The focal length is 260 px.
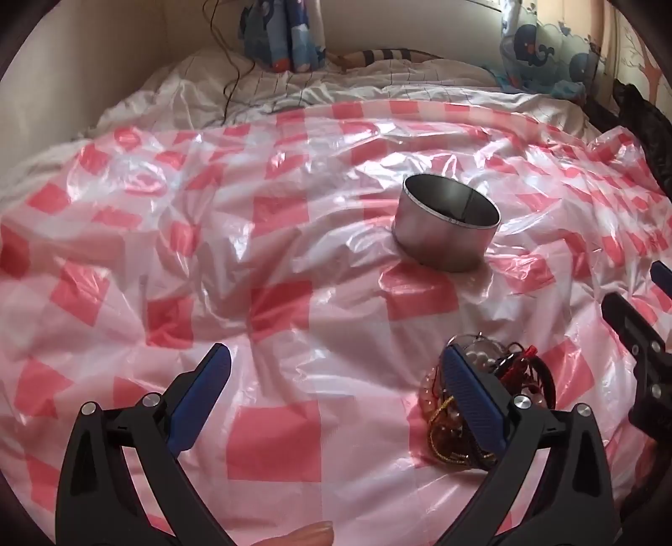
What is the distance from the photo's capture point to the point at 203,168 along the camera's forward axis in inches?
12.57

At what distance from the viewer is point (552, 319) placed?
6.39 inches

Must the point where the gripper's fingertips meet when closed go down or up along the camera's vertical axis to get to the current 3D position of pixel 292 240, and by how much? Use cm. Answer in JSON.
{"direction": "up", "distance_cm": 6.4}

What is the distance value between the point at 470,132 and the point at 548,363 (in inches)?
16.15

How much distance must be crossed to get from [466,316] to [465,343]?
2.0 cm

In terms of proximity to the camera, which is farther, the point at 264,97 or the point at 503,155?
the point at 264,97

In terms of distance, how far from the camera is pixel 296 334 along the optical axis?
7.22 inches

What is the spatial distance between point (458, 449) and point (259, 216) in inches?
10.13

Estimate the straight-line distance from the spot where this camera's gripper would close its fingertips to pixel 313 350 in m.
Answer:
0.052

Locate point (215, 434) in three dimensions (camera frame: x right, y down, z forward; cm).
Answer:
(-7.8, 10.5, 13.4)

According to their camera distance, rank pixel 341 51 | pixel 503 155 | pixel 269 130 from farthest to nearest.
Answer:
pixel 341 51 → pixel 269 130 → pixel 503 155

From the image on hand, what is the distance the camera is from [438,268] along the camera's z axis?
21.2 cm

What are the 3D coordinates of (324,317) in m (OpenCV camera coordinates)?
(-0.007, 0.032, 0.188)

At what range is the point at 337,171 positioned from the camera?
288 millimetres

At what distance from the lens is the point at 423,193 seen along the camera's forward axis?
24.6cm

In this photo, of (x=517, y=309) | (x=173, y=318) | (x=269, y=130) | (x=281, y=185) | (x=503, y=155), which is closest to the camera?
(x=517, y=309)

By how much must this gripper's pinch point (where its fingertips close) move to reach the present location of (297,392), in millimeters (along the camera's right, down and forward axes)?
(-24, 44, 27)

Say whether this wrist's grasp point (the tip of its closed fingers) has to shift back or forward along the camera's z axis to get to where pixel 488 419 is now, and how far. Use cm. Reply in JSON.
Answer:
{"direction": "back", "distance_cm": 6.7}

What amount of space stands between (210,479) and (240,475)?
0.91 inches

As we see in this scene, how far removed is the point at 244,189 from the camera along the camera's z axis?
0.881 feet

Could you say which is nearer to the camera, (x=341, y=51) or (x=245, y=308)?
(x=245, y=308)

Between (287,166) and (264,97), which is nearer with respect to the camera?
(287,166)

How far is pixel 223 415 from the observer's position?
143 mm

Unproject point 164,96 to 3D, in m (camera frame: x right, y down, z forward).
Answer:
(-0.378, -0.396, 0.379)

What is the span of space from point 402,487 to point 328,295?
0.151m

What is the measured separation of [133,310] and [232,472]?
0.171m

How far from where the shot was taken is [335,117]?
1.401 feet
